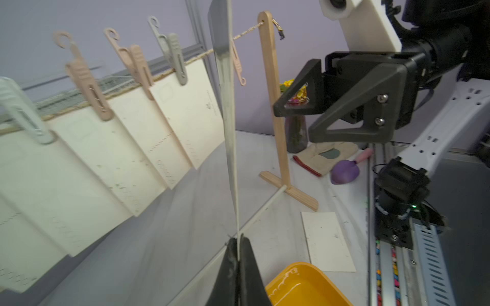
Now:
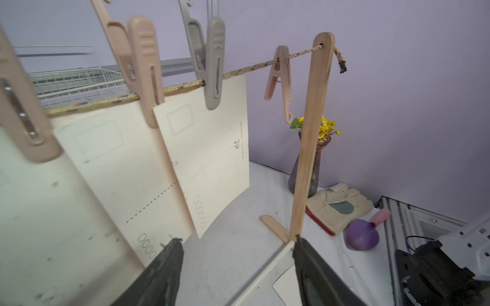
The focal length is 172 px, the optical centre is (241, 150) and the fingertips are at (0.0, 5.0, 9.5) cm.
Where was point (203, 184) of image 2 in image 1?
[192, 133]
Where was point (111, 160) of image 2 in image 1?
[137, 118]
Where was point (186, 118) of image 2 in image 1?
[168, 92]
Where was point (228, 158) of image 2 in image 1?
[204, 115]
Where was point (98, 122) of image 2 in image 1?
[125, 99]
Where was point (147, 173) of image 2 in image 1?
[153, 125]
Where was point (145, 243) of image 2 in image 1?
[161, 166]
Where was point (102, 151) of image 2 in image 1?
[132, 113]
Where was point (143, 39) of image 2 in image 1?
[136, 54]
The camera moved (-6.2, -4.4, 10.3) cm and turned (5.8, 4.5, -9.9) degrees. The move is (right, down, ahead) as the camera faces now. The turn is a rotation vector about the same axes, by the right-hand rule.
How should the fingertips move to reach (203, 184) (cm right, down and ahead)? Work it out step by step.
Same point in image 1: (192, 133)
Lens distortion: small, but non-square pixels can throw off triangulation
Depth by eye ~ 17.0 cm
Right of the camera ~ -3.7 cm
Down from the camera ~ 3.2 cm
Offset = (right, down, depth) - fingertips = (-3.7, 3.2, 17.0) - (0.0, 5.0, 9.5) = (-3.7, -1.8, 7.5) cm
Would closing now pinch that exact spot? no
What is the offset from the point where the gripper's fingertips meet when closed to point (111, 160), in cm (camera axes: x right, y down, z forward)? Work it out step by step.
Same point in image 1: (137, 118)
Lens distortion: small, but non-square pixels can throw off triangulation
Depth by eye ~ 10.3 cm
Right of the camera = (x - centre x) * depth / focal length = (111 - 241) * 10.3 / 172 = -7.8 cm
Down from the camera = (y - centre y) * depth / focal length = (160 - 150) * 10.3 / 172 = 0.6 cm
Offset = (right, down, depth) - fingertips = (-7.8, 0.6, 10.3) - (0.0, 5.0, 9.5) = (-7.8, -4.4, 0.8) cm
Would closing now pinch that exact spot? no
